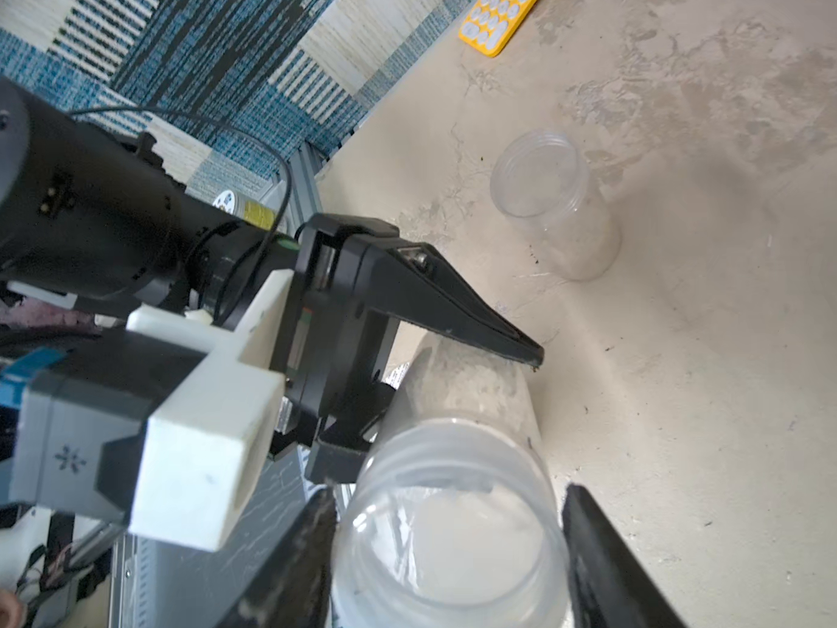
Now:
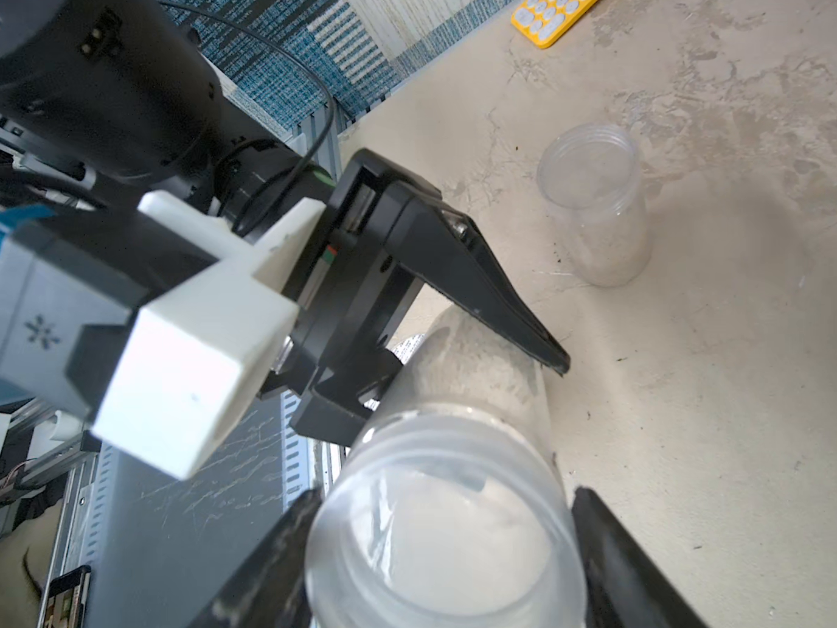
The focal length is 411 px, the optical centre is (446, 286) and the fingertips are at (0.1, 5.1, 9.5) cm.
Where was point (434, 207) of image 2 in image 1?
[389, 249]
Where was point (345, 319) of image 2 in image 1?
[334, 369]
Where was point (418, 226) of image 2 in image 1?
[379, 270]
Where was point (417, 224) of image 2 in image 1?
[377, 268]
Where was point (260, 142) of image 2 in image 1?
[223, 226]
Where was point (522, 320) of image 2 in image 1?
[493, 328]
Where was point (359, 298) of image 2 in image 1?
[341, 347]
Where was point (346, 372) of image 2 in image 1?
[347, 415]
